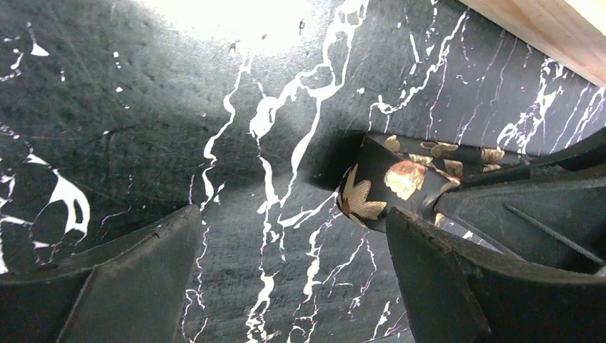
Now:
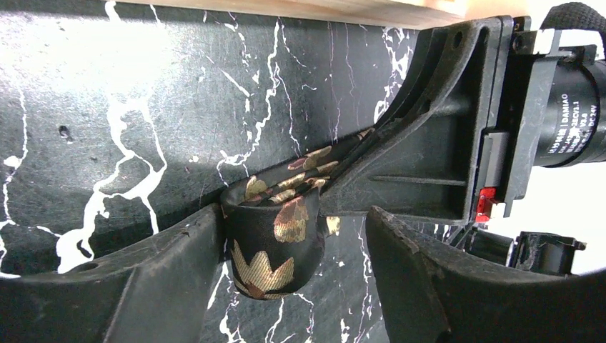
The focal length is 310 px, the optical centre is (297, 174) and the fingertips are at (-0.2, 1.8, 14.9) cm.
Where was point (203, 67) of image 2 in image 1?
[399, 23]
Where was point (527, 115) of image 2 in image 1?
out of view
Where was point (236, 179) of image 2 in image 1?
[379, 124]
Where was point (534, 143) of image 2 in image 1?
out of view
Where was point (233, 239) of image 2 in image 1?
[356, 163]
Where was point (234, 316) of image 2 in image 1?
[322, 235]
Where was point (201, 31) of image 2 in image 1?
out of view
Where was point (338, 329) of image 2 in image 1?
[381, 308]
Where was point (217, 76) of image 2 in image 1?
[405, 35]
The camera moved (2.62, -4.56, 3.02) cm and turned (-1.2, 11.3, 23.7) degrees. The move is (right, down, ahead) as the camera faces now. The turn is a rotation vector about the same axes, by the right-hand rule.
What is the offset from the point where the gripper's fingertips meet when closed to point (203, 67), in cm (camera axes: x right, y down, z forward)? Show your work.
In image 1: (399, 23)
Lens distortion: small
Without the rotation = (399, 23) rotated by (1.2, -11.3, -23.7) degrees = (269, 3)
Shift in x = 269 - 203 = 66 px
Pixels from centre = 269 - 297 = -28 px
Depth = (focal length · move right - pixels from centre · move ahead) / shift = (310 · 2.62 - (-28) · 3.02) / 66 = (812.2 - (-84.56)) / 66 = 896.76 / 66 = 13.6 cm
Right of the camera = (x - centre x) · depth / focal length = (203 - 297) · 13.6 / 310 = -4.1 cm
Down from the camera = (y - centre y) · depth / focal length = (67 - 174) · 13.6 / 310 = -4.7 cm
From the fingertips = (right, down, depth) - fingertips = (-4.1, -4.7, 13.6) - (-0.2, 1.8, 14.9) = (-3.9, -6.5, -1.3) cm
Would the fingertips close on that exact spot? no
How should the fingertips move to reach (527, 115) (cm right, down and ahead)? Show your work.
In image 1: out of view, so can't triangulate
Depth ≈ 13.8 cm
Right of the camera ≈ 10.4 cm
Down from the camera ≈ -2.7 cm
From the fingertips = (right, down, depth) - fingertips = (10.4, -2.7, 13.8) - (-0.2, 1.8, 14.9) = (10.6, -4.5, -1.1) cm
Would the fingertips close on that exact spot? no
